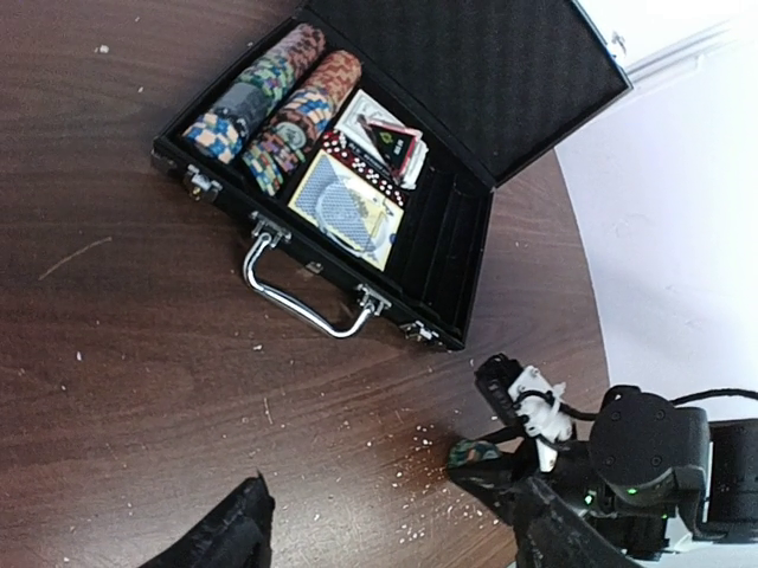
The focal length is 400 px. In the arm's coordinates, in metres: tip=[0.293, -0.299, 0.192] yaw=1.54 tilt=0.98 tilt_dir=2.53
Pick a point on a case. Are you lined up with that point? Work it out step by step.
Case: pixel (499, 77)
Spot straight below the gripper: (214, 450)
Gap right in the image ≈ 0.183 m
Gap up in the image ≈ 0.349 m
Image right, in the arm's axes = (cos(yaw), sin(yaw)) = (cos(1.54), sin(1.54)) = (0.031, 1.000)
Image up, in the arm's axes = (-sin(yaw), cos(yaw)) = (-1.000, 0.031)
Move = gap right × image right + gap up × image up = 0.183 × (0.031, 1.000) + 0.349 × (-1.000, 0.031) = (-0.343, 0.194) m
Target = tip + move = (0.293, -0.299) + (-0.343, 0.194) = (-0.050, -0.105) m
Length of the move = √((-0.343)² + 0.194²) = 0.394 m
Lined up (within 0.02 m)? 0.394 ≥ 0.02, so no
